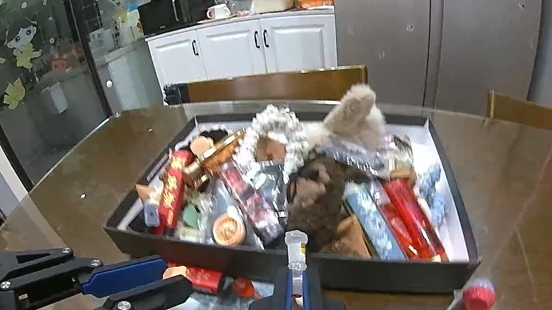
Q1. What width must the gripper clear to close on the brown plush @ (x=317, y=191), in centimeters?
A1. Around 3.6 cm

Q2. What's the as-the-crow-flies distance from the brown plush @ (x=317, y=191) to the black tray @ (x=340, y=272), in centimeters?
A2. Around 5.8 cm

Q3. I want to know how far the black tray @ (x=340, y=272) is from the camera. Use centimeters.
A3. Around 18.9 cm

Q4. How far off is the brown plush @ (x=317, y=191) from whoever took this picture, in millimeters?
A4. Around 183 mm

